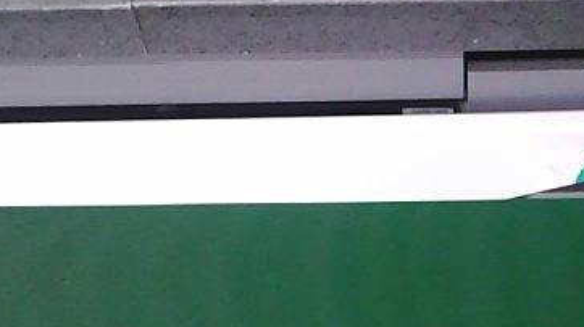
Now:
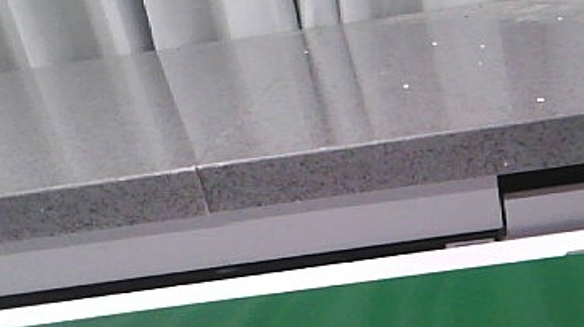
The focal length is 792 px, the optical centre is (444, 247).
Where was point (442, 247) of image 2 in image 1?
[399, 112]
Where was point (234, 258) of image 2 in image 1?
[174, 99]
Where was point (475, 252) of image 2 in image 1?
[434, 128]
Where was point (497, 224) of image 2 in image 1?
[458, 94]
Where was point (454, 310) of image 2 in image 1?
[412, 255]
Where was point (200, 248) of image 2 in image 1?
[137, 85]
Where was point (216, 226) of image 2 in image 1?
[155, 65]
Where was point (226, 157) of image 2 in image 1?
out of view
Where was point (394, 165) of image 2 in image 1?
[355, 28]
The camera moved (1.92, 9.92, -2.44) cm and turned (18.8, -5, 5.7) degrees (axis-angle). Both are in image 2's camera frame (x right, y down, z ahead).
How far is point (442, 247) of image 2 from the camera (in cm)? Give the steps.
Match in image 1: (399, 112)
Lens distortion: small
Without the rotation = (399, 112) rotated by (-18.8, 5, -5.7) degrees = (469, 376)
Parallax in y = 376 - 247 = 129 px
Pixels from centre = 376 - 247 = 129 px
Depth = (focal length * move down - pixels from centre * move ahead) / parallax = (792 * 9.92 - 129 * (-2.44)) / 129 = (7856.64 - (-314.76)) / 129 = 8171.4 / 129 = 63.3 cm
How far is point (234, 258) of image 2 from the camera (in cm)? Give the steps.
Match in image 1: (174, 99)
Lens distortion: small
Without the rotation = (174, 99) rotated by (-18.8, 5, -5.7) degrees = (250, 385)
Parallax in y = 385 - 258 = 127 px
Pixels from centre = 385 - 247 = 138 px
Depth = (focal length * move down - pixels from centre * move ahead) / parallax = (792 * 9.92 - 138 * (-2.44)) / 127 = (7856.64 - (-336.72)) / 127 = 8193.36 / 127 = 64.5 cm
